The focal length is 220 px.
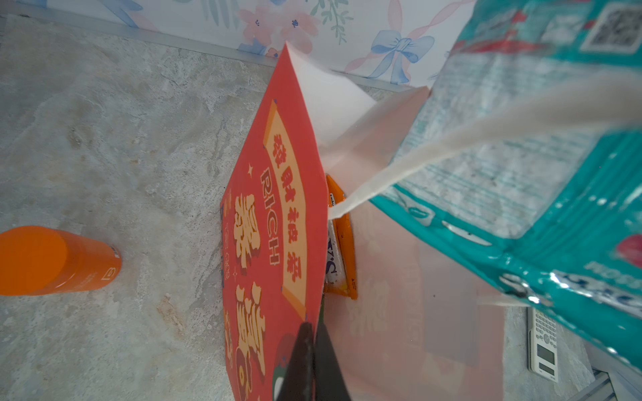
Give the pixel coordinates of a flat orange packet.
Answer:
(344,239)

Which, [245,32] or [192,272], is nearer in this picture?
[192,272]

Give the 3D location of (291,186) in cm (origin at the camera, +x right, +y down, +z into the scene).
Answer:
(-1.2, -0.8, 10.6)

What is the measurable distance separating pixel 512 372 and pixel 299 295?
62.3 centimetres

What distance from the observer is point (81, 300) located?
25.9 cm

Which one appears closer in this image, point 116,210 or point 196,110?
point 116,210

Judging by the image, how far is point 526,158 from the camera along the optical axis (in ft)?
0.212

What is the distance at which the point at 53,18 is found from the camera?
32.9 centimetres

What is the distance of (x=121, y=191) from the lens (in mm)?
300

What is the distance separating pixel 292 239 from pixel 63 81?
43.0cm

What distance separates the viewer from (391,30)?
0.452 m

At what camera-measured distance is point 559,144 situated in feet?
0.197

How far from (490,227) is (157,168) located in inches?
15.04

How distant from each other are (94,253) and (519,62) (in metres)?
0.333

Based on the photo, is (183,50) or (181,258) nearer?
(181,258)

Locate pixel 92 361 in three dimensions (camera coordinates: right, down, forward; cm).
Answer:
(-25.0, 16.4, 25.0)

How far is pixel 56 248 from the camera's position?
18.3 cm

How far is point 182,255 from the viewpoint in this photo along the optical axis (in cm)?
30.6
